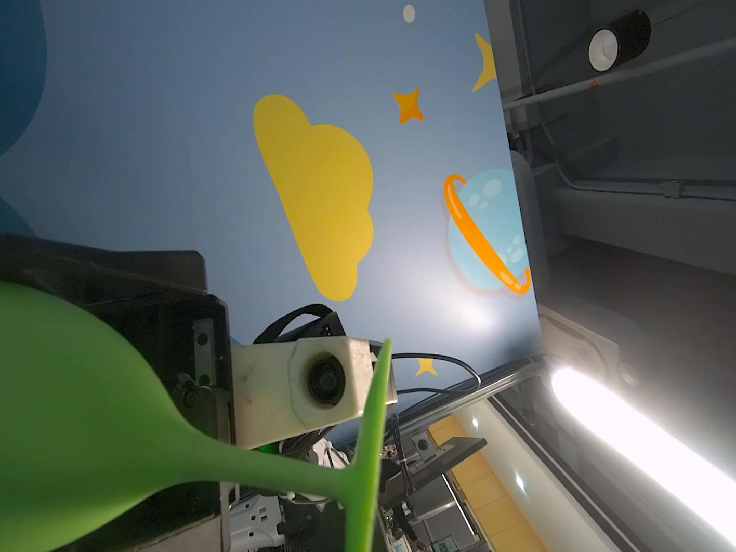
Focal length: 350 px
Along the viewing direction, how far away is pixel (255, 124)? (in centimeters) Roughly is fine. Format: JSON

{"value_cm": 59}

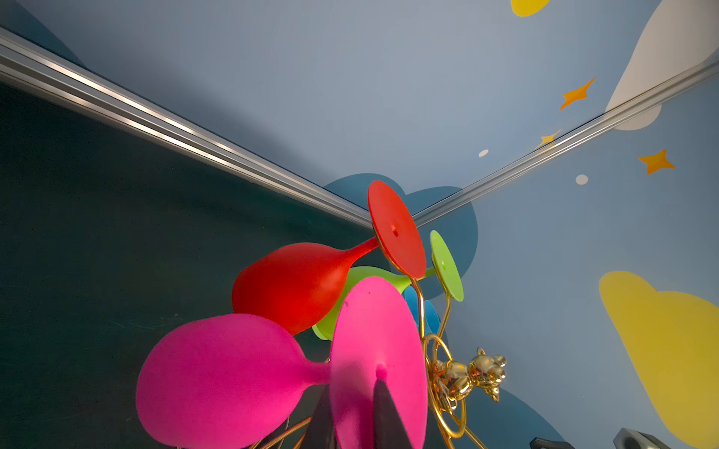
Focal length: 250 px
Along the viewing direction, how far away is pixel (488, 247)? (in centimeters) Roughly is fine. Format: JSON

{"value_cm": 78}

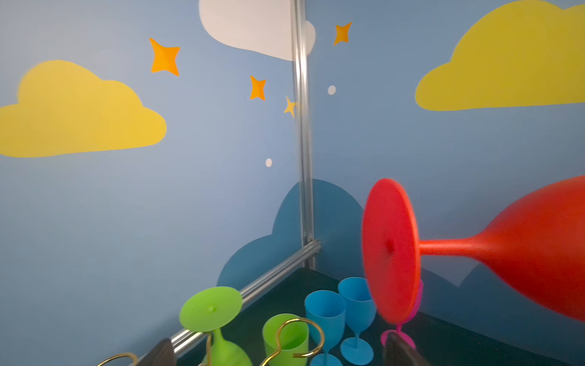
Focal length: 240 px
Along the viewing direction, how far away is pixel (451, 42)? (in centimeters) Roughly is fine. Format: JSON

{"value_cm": 58}

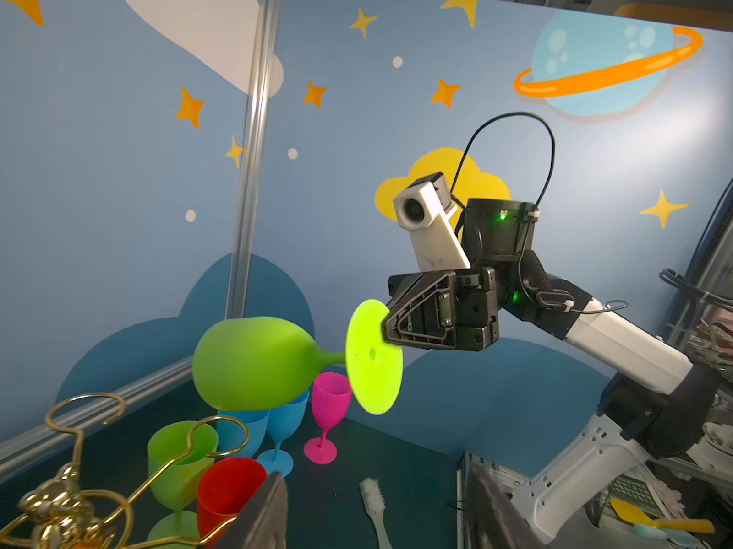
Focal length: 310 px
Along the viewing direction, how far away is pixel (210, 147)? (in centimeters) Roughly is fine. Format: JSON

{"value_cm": 70}

